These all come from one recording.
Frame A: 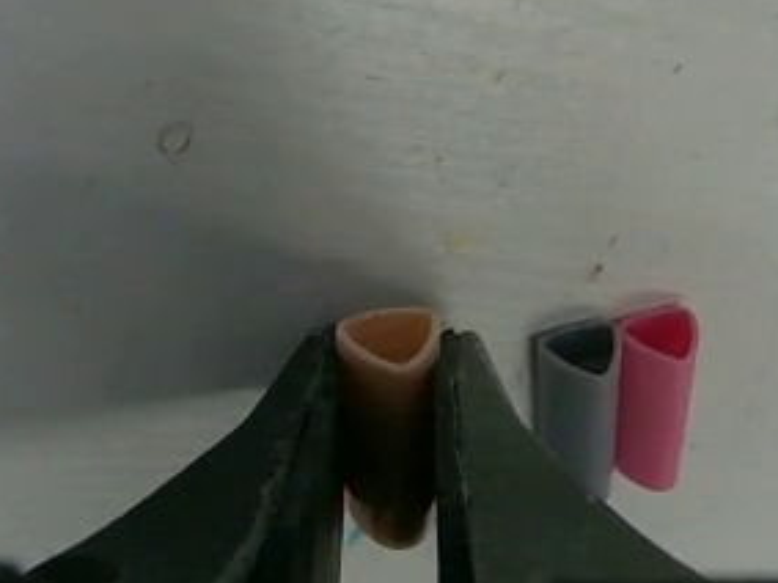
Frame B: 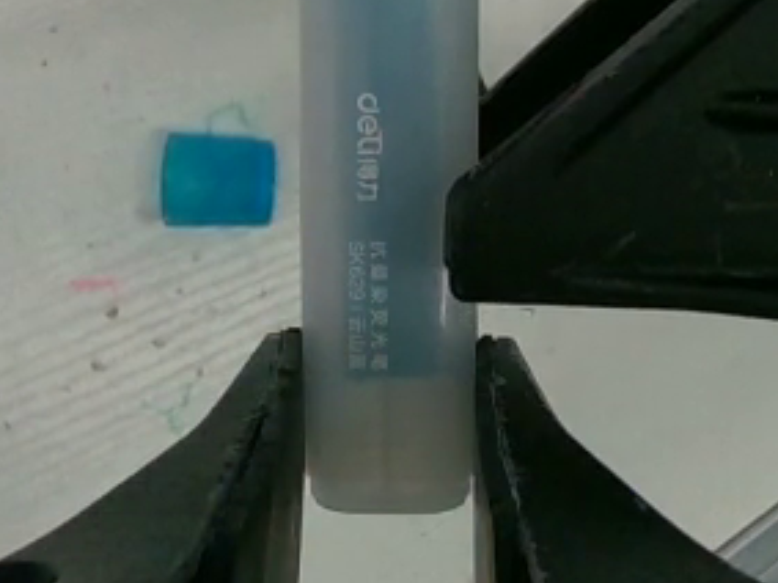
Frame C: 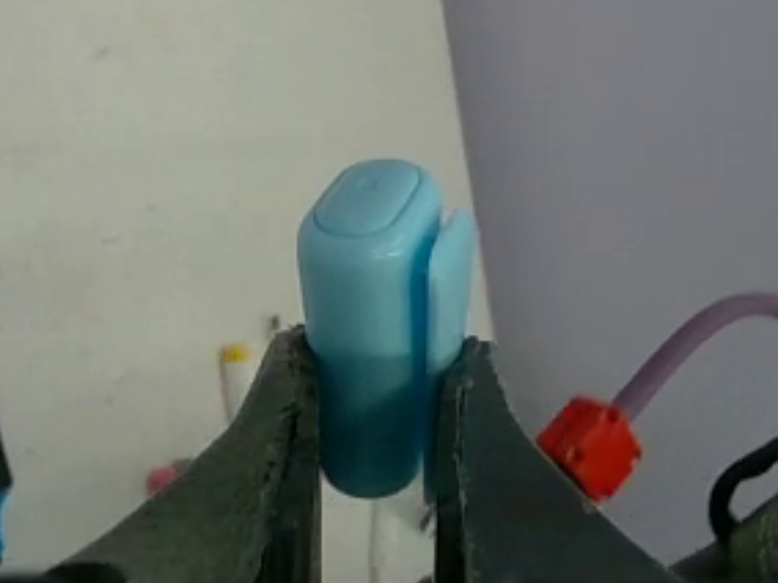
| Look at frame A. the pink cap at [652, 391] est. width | 1.1 cm. |
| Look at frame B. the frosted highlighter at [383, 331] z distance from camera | 13.8 cm. |
